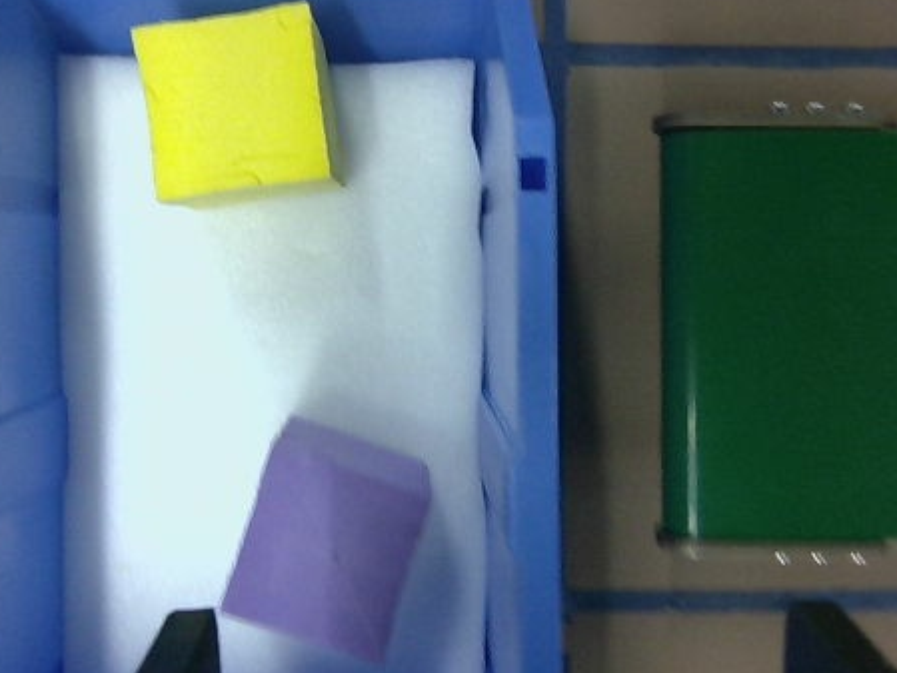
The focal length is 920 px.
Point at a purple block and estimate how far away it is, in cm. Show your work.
Pixel: (328, 540)
Endpoints: (300, 639), (363, 441)
Apparent span = sqrt((363 - 300)^2 + (639 - 441)^2) = 208 px
Actual span: about 7.5 cm
Depth = focal length * actual span / apparent span = 920 * 7.5 / 208 = 33.2 cm
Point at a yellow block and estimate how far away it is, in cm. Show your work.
Pixel: (234, 100)
Endpoints: (148, 119), (328, 91)
Apparent span = sqrt((328 - 148)^2 + (119 - 91)^2) = 182 px
Actual span: about 6.3 cm
Depth = focal length * actual span / apparent span = 920 * 6.3 / 182 = 31.8 cm
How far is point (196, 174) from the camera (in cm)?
31.9
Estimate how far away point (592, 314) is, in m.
0.407
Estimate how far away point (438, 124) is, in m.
0.374
